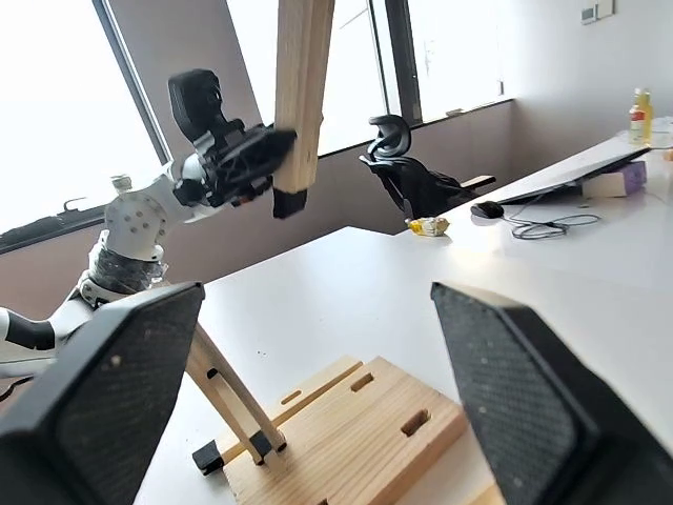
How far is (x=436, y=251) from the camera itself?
73.6 cm

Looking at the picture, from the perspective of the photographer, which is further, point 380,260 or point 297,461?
point 380,260

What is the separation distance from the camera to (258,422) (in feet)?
1.028

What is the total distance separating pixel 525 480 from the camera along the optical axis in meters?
0.061

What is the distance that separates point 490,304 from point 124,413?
8.1cm

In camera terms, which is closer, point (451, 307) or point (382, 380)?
point (451, 307)

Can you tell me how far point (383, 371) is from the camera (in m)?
0.401

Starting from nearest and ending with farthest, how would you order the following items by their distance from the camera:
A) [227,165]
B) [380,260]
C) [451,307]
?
[451,307]
[227,165]
[380,260]

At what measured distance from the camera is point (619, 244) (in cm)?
57.7

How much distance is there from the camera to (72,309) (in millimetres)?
338

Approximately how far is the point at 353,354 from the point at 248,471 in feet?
0.695

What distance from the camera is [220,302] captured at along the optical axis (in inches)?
29.76

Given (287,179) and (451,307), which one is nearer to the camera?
(451,307)

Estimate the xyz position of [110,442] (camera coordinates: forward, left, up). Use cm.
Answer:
(6.1, 4.2, -3.3)

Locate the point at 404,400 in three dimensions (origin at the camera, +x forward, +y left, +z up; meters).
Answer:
(0.354, -0.084, -0.143)

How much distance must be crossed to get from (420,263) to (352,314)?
22.3 centimetres

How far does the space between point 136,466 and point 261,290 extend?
702 mm

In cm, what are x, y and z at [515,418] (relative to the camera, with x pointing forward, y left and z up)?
(6.3, -3.7, -2.9)

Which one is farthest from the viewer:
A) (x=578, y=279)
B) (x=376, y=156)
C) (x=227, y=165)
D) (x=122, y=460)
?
(x=376, y=156)

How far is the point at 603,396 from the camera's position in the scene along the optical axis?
0.169 feet

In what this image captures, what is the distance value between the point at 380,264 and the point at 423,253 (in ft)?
0.345

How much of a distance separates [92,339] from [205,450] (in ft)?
1.203

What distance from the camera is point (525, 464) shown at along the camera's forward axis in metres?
0.061
